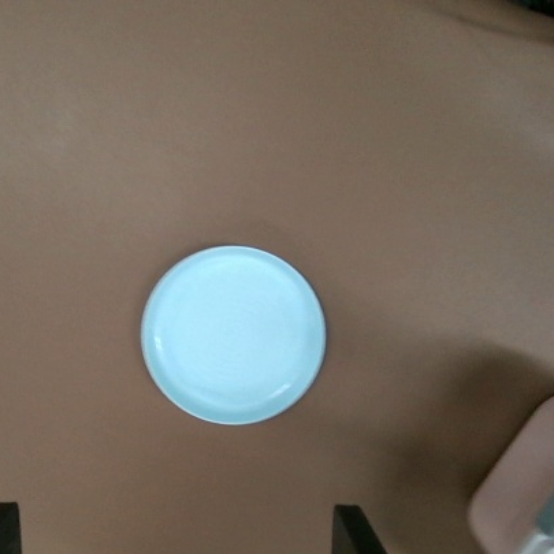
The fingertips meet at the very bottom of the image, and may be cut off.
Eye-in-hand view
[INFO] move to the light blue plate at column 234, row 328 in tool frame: right 4 centimeters / up 3 centimeters / forward 40 centimeters
